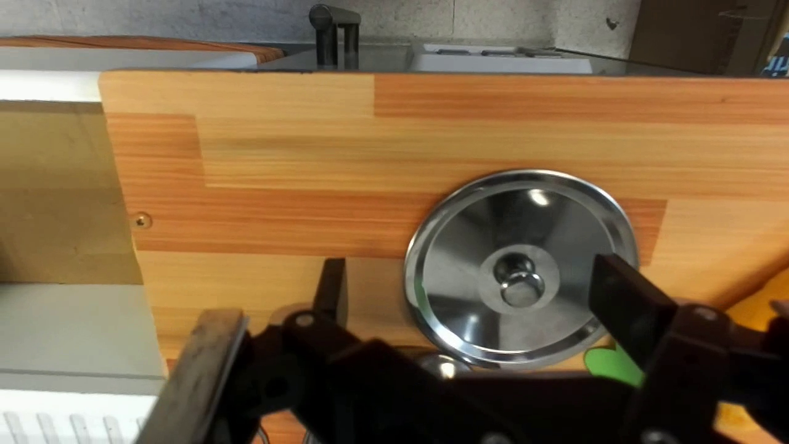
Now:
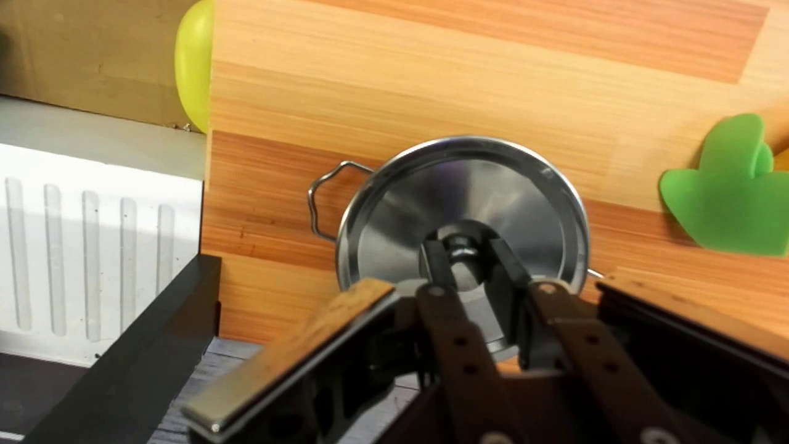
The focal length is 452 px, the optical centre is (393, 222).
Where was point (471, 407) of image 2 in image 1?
on the gripper
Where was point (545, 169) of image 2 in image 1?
hidden
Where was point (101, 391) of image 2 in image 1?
out of view
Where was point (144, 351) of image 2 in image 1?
out of view
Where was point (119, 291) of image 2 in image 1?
out of view
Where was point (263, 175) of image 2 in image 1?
hidden
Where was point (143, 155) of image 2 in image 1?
[118, 363]
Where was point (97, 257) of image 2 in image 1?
out of view
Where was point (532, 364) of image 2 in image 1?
on the gripper
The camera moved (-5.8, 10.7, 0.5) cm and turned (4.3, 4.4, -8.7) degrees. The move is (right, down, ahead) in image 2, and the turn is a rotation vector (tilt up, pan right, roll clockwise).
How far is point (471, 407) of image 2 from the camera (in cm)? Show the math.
Match in image 1: it moves with the camera, so can't triangulate
Depth by eye ≈ 7.6 cm
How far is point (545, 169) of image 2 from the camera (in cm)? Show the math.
Match in image 1: hidden, so can't triangulate
Depth by eye ≈ 16.7 cm
